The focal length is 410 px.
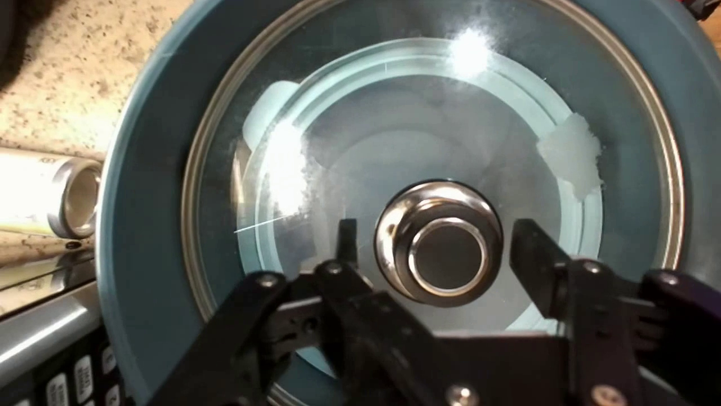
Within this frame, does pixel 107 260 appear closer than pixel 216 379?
No

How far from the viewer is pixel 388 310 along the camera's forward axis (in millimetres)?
95

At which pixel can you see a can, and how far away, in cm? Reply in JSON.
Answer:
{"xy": [36, 195], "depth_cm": 25.5}

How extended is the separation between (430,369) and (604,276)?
0.073m

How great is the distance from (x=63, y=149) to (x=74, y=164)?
0.119ft

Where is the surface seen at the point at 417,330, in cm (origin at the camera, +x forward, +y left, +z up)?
(8.9, -1.2, -2.7)

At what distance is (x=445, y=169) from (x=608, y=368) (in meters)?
0.173

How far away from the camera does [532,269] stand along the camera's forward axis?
151 millimetres

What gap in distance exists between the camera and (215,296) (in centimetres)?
22.3

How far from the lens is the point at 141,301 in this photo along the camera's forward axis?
0.184 meters

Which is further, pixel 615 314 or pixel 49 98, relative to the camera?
pixel 49 98

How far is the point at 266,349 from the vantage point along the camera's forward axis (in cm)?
11.2

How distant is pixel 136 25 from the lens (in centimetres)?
28.2

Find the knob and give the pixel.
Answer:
[449, 255]

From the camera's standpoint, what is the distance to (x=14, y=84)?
284mm

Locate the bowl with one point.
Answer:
(146, 186)

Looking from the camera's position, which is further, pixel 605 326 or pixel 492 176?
pixel 492 176

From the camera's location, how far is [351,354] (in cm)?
9.9

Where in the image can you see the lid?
(428, 152)

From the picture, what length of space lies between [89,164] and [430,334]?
27.5cm

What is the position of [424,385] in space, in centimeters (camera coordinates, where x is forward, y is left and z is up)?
(7.1, -1.1, -3.1)
